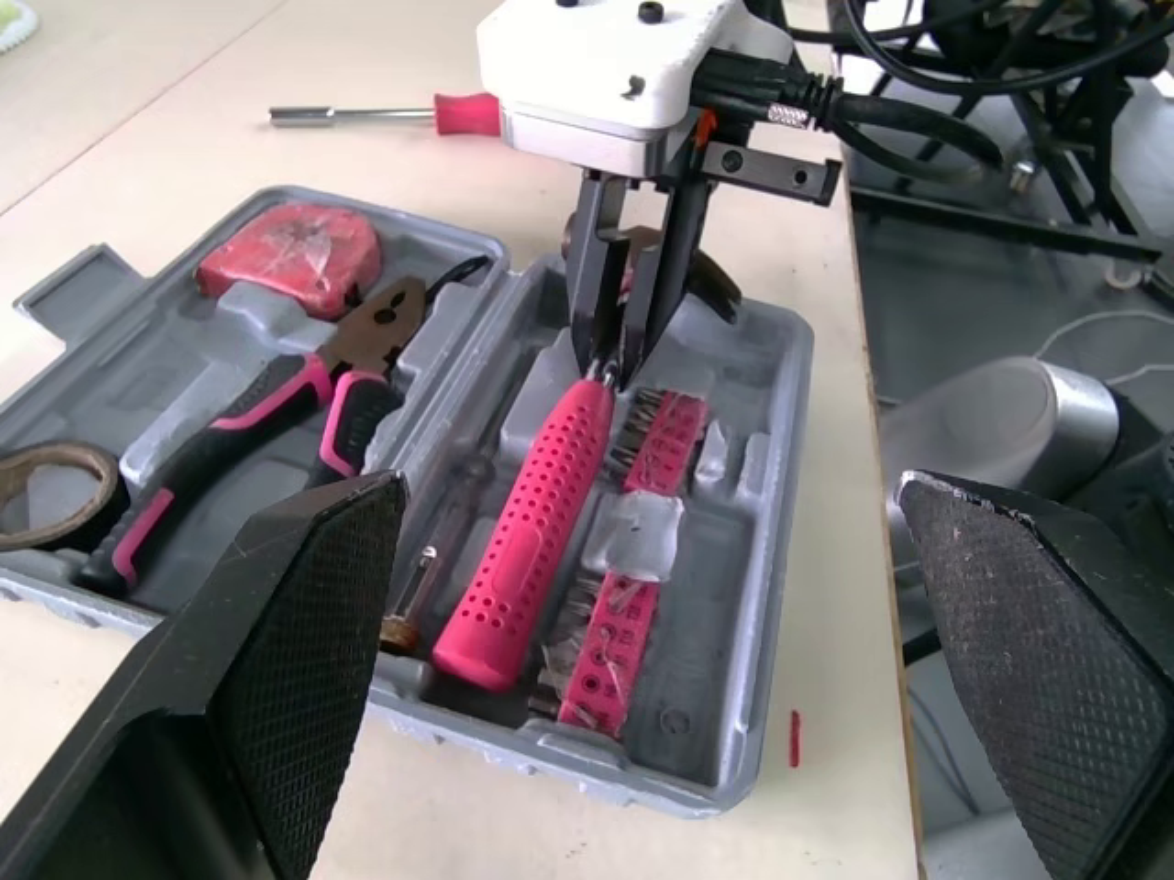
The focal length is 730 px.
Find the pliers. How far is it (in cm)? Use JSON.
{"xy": [343, 374], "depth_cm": 23.7}
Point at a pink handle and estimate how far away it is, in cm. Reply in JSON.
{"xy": [483, 642], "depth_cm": 18.2}
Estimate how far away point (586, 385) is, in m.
0.242
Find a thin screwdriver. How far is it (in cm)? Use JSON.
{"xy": [459, 114], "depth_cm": 38.3}
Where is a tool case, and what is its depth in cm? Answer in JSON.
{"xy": [156, 356], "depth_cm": 25.3}
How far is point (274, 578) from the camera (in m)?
0.065
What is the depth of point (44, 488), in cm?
21.0
